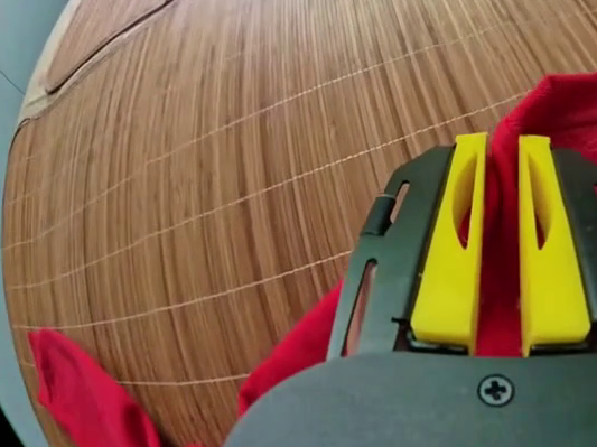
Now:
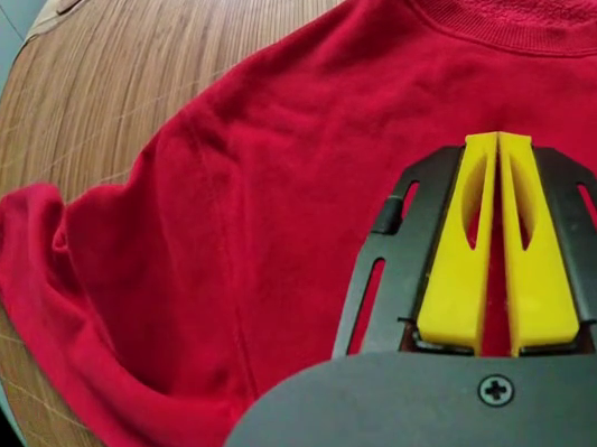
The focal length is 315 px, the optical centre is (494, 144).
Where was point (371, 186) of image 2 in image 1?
hidden
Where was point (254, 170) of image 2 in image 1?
hidden
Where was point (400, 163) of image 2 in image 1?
hidden
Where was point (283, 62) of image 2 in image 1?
hidden
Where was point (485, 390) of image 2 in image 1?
on the gripper
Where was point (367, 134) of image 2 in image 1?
hidden
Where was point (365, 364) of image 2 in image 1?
on the gripper
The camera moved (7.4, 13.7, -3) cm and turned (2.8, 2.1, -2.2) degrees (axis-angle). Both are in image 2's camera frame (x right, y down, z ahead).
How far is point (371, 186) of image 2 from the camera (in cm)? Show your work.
In image 1: hidden, so can't triangulate
Depth ≈ 15.3 cm
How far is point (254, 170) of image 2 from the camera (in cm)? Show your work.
In image 1: hidden, so can't triangulate
Depth ≈ 14.6 cm
